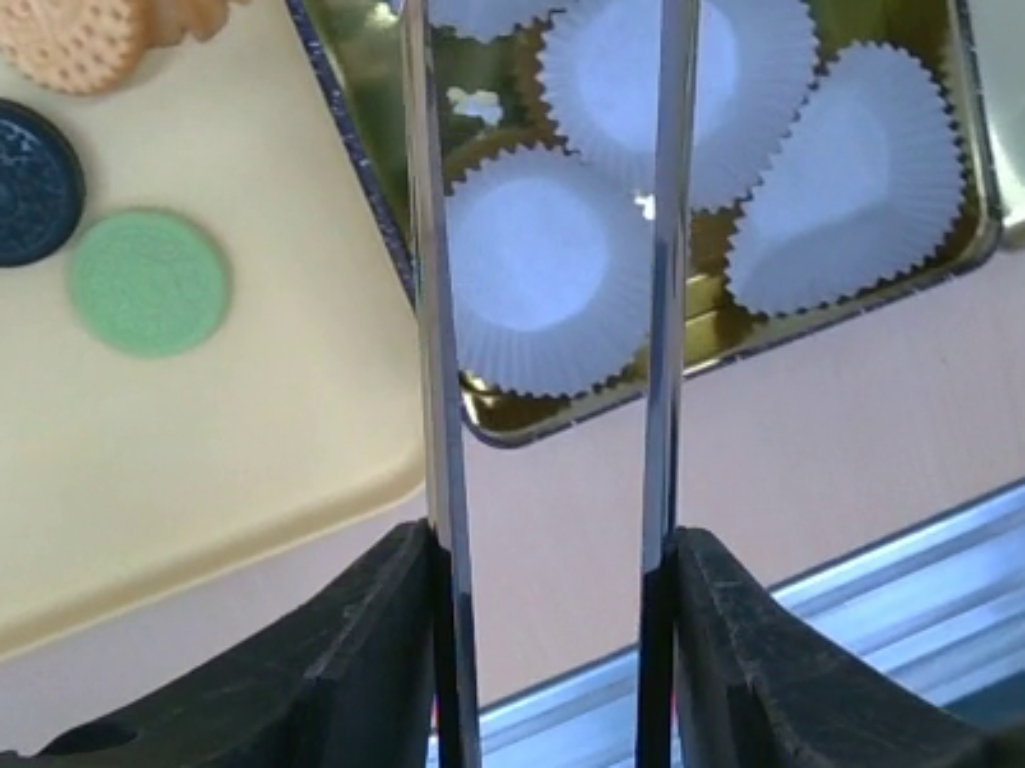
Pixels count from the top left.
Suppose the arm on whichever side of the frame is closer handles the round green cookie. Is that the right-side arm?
no

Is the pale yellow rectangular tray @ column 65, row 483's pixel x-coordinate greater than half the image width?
no

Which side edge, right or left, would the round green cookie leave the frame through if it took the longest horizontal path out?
right

